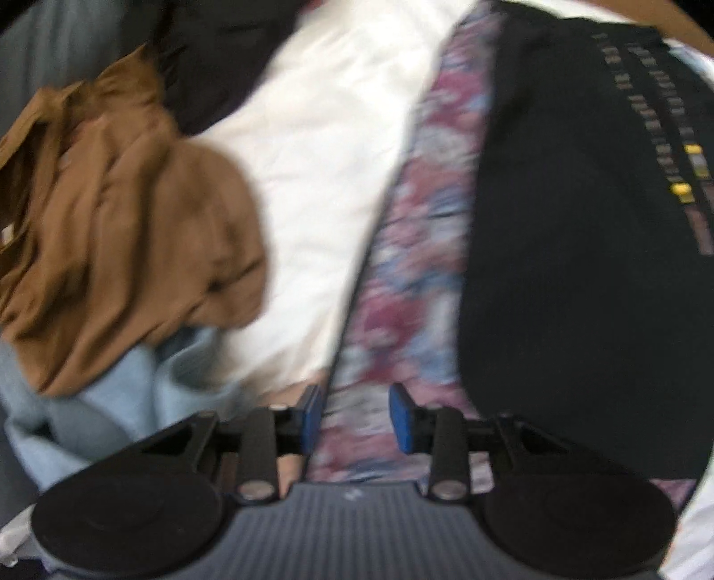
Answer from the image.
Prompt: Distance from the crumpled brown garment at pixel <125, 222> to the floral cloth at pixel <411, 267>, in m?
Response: 0.220

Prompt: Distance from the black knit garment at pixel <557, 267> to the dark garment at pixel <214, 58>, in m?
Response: 0.350

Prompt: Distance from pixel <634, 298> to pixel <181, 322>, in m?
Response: 0.332

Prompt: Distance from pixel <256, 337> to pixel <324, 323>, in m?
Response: 0.052

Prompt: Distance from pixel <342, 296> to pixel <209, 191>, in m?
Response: 0.142

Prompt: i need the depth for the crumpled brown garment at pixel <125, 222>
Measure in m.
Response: 0.208

